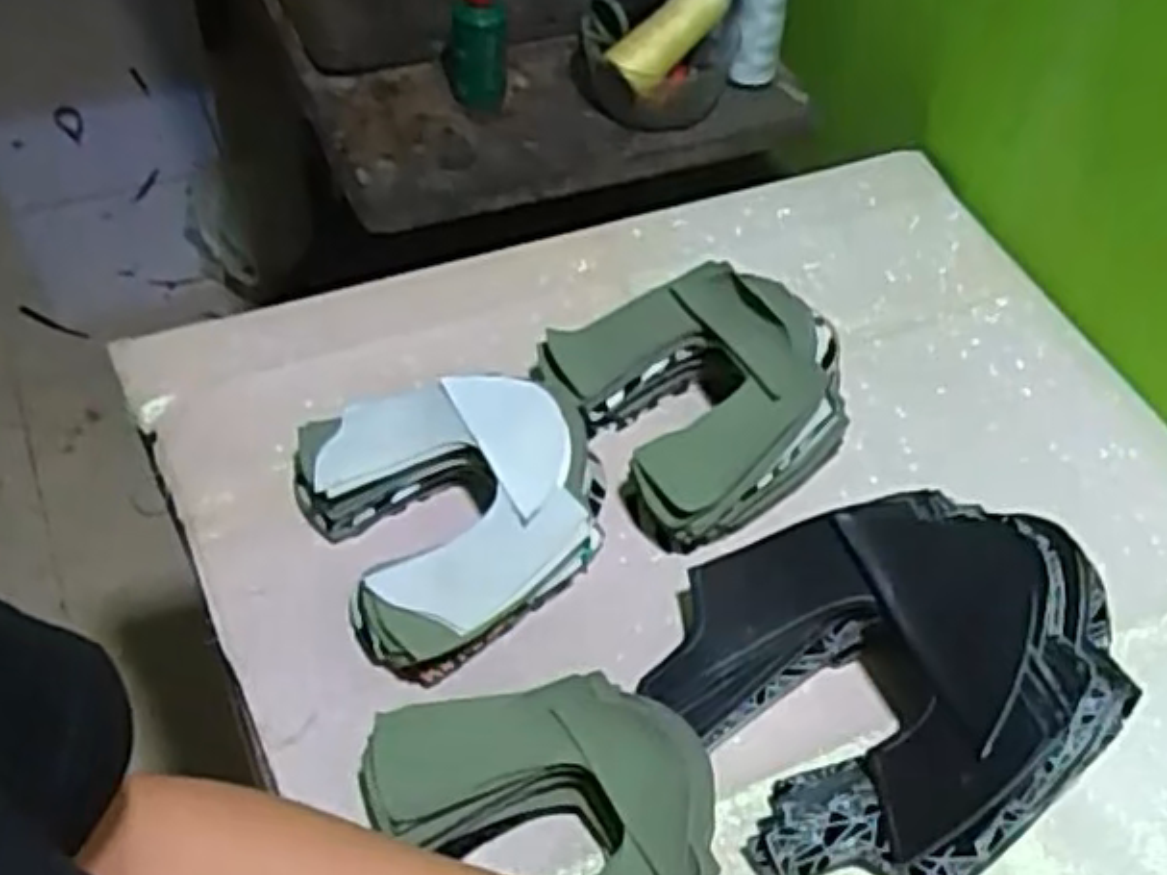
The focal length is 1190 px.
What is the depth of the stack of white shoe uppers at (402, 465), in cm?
67.3
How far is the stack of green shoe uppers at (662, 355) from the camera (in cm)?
73.0
